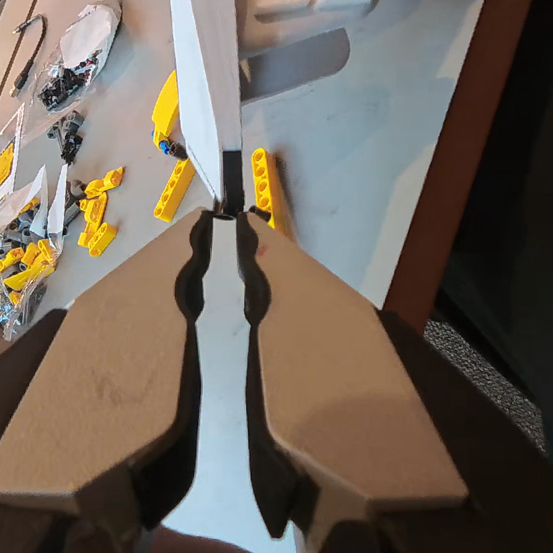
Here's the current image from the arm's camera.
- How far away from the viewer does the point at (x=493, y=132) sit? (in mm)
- It's roughly 234 mm from the lens.
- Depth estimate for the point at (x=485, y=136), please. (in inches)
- Its depth is about 7.6 in.
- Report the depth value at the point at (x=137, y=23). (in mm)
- Around 360 mm.
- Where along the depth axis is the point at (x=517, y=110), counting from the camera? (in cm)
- 23.0 cm.
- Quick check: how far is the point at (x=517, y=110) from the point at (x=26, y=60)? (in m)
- Looks like 0.531 m.
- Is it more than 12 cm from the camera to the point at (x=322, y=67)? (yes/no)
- Yes
